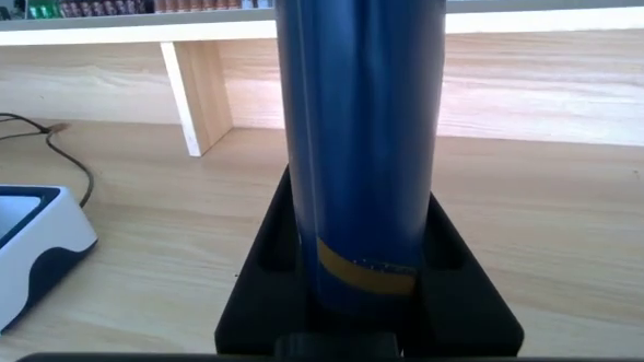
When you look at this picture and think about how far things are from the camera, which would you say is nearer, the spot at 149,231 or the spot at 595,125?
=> The spot at 149,231.
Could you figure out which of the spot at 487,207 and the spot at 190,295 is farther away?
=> The spot at 487,207.
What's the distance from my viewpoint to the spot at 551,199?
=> 0.367 metres.
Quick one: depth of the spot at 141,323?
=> 0.271 metres.
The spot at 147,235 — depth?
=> 0.362 metres.
